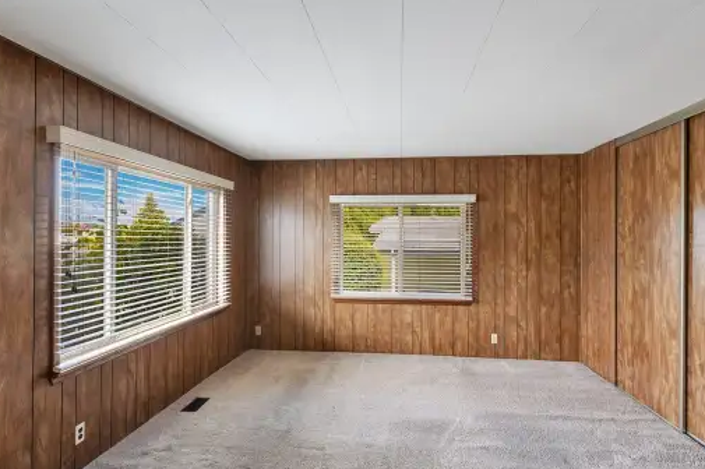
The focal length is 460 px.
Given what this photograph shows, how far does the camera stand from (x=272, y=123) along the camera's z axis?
140 inches

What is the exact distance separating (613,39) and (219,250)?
3623mm

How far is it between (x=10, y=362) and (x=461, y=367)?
150 inches

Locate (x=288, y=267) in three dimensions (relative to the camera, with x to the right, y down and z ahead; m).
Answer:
(-0.75, 0.38, 5.28)

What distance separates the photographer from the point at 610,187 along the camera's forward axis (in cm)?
423

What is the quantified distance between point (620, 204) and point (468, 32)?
9.42 feet

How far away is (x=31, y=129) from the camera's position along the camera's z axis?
2203 mm

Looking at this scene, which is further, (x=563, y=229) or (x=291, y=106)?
(x=563, y=229)

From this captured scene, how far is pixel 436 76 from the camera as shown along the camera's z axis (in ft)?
8.18

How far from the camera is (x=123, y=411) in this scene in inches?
116

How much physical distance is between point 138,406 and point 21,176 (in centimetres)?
177

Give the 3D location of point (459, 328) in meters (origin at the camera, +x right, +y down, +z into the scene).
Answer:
(1.18, 1.04, 5.09)

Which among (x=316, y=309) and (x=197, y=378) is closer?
(x=197, y=378)

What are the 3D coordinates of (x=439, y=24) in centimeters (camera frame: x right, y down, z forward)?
(35, -86, 188)

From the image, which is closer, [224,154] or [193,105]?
[193,105]

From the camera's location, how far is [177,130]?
3.64 metres

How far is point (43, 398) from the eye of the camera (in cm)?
229

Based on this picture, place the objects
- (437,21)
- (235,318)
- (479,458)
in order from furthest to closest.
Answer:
(235,318) > (479,458) > (437,21)

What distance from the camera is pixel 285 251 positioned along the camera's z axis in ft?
17.3

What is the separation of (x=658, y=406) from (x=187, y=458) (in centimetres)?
335

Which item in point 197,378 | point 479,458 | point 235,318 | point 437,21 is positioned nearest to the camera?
point 437,21

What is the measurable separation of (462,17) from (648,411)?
132 inches

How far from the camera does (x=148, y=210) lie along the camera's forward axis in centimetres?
328
